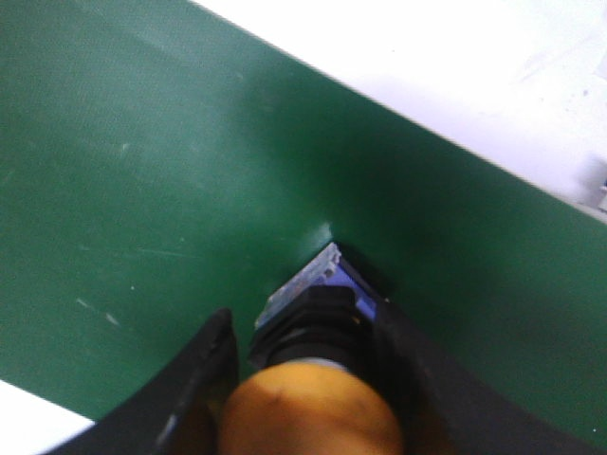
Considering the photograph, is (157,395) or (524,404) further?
(524,404)

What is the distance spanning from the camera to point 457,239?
6.21 inches

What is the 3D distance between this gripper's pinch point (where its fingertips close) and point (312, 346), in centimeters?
1.5

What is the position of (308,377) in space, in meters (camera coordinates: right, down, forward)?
(0.002, 0.029, 0.085)

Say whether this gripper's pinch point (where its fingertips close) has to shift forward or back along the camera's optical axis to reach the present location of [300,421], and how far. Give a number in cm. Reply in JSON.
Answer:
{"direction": "back", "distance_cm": 3.7}

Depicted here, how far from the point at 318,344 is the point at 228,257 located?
67mm

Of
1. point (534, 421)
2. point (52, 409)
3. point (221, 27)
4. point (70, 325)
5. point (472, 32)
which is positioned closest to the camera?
point (534, 421)

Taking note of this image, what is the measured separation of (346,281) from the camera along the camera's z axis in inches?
5.37

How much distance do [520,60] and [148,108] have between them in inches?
6.39

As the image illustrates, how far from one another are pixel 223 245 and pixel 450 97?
0.13 m

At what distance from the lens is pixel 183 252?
161 mm

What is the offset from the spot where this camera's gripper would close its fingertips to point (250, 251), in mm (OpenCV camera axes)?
(-20, -20, 44)

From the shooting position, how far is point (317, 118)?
14.9cm

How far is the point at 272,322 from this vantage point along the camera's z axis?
0.13m

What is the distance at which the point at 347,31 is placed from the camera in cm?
20.9

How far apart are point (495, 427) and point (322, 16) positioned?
186mm

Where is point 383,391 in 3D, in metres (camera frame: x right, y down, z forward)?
(0.019, 0.040, 0.108)

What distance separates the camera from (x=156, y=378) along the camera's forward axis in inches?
3.25

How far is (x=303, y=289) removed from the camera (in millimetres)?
139

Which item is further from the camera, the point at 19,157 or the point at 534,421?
the point at 19,157

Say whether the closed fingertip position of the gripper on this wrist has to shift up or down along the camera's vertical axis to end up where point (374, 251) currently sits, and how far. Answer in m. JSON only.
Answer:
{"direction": "up", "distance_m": 0.020}

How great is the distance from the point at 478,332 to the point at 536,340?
2.1 cm

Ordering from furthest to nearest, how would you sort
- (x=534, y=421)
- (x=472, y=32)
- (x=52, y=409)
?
(x=52, y=409) > (x=472, y=32) > (x=534, y=421)

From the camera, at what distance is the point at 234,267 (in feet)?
0.53

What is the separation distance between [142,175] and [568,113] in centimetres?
18.7

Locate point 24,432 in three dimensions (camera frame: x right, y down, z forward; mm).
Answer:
(-153, 120, 261)

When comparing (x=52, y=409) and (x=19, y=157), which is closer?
(x=19, y=157)
